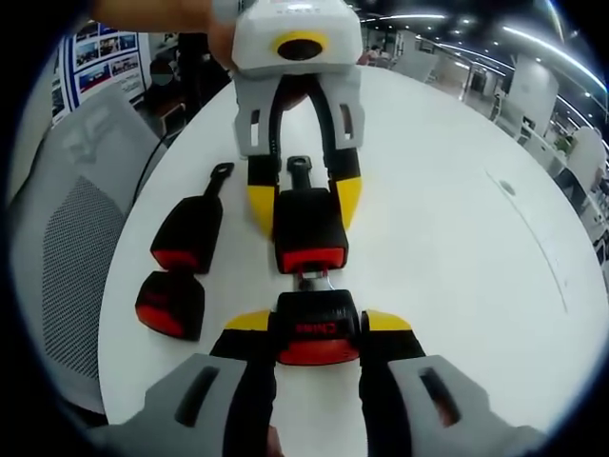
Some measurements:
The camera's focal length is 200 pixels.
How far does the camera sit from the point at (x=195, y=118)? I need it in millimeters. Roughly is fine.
411
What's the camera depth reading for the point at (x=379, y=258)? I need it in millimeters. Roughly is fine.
162
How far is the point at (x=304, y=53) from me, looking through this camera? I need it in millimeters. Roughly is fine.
85
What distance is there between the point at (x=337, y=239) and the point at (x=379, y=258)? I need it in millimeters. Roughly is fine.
50
